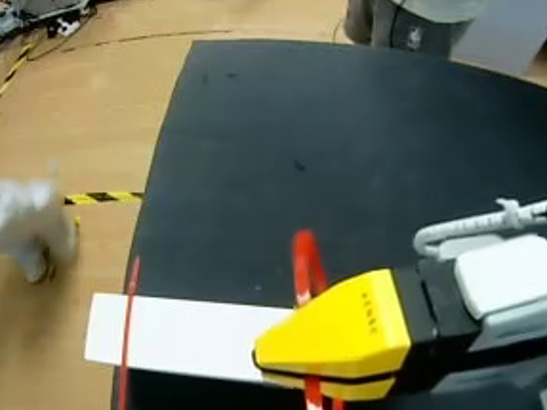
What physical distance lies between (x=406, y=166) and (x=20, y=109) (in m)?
1.958

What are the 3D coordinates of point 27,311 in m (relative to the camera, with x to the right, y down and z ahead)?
(-0.916, 0.319, 1.252)

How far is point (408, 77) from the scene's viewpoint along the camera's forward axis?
59.8 cm

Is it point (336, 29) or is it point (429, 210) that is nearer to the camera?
point (429, 210)

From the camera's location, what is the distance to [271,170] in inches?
20.43

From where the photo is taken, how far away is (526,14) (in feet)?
4.460

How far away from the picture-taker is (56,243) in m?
1.239

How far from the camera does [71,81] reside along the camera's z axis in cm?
176.6

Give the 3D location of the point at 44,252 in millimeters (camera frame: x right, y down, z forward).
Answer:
(-823, 116, 1282)

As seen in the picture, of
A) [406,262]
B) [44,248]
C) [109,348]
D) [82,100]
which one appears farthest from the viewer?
[82,100]

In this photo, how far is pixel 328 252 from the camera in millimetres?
465

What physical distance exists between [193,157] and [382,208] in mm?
254

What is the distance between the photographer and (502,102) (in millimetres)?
579

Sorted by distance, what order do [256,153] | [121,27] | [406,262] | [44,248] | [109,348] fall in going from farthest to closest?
[121,27] → [44,248] → [256,153] → [406,262] → [109,348]

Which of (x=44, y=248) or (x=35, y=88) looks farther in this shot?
(x=35, y=88)

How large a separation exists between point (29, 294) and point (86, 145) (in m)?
0.629

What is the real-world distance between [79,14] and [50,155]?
1.026 metres

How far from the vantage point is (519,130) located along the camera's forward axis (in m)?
0.552

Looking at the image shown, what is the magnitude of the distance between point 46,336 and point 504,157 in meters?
1.414

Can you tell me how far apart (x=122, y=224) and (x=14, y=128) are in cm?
93.1

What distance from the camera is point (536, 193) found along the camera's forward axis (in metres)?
0.498

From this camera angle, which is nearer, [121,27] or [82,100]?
[82,100]

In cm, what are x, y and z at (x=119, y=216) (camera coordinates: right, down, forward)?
(-55.6, 1.6, 139.1)
